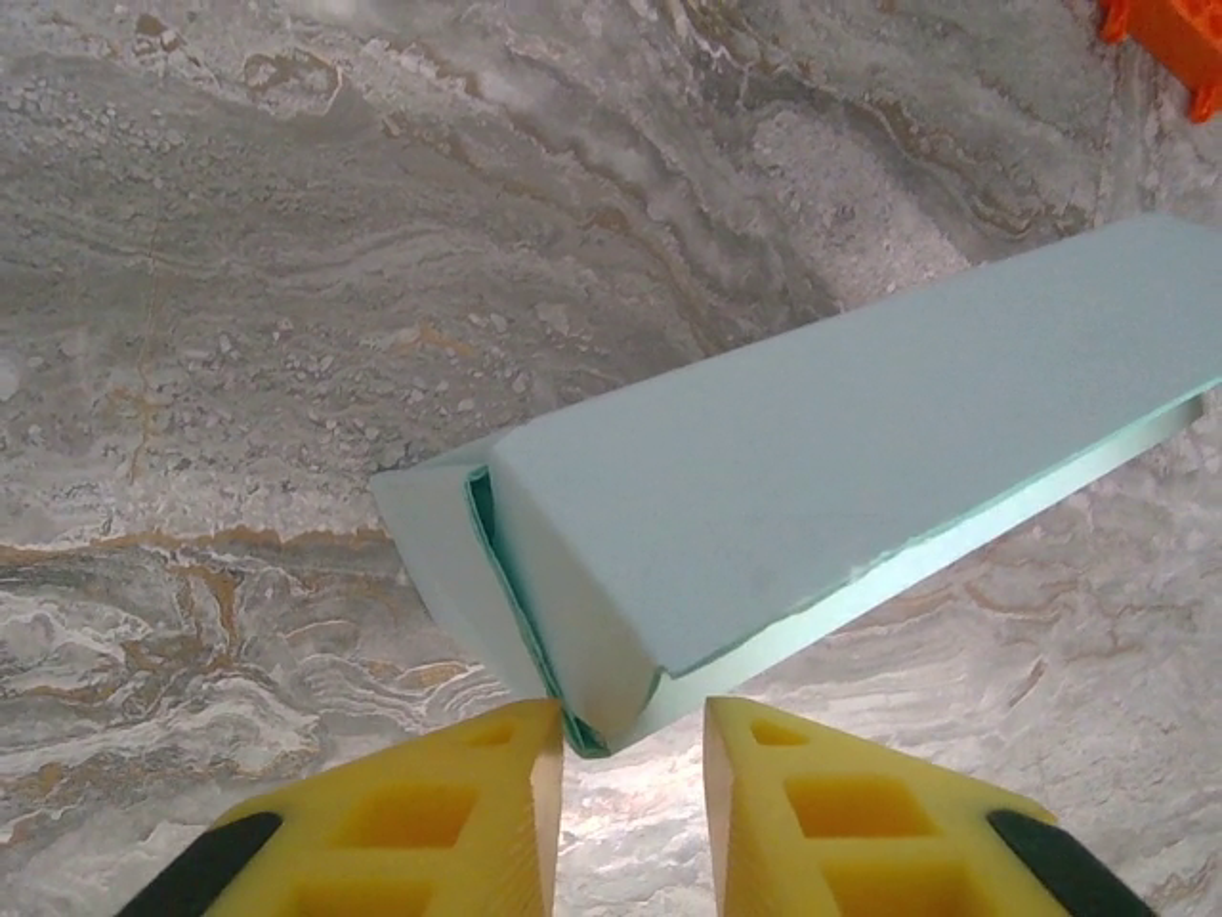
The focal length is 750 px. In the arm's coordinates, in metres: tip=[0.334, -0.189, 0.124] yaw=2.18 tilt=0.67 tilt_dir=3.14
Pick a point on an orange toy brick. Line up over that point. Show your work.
Orange toy brick: pixel (1169, 37)
Going straight down, the gripper lands at: (627, 739)
Error right in the image: about 0.292 m
Error up in the image: about 0.232 m
Image right, in the arm's axes = (cos(yaw), sin(yaw)) = (cos(2.18), sin(2.18)) = (-0.572, 0.820)
Image up, in the arm's axes = (-sin(yaw), cos(yaw)) = (-0.820, -0.572)
Move = error right * image right + error up * image up = 0.292 * (-0.572, 0.820) + 0.232 * (-0.820, -0.572) = (-0.357, 0.107) m
Goal = tip + move = (0.334, -0.189) + (-0.357, 0.107) = (-0.023, -0.082) m
Length of the move = sqrt((-0.357)^2 + 0.107^2) = 0.373 m
Already lined up (within 0.02 m)? 0.373 >= 0.02, so no
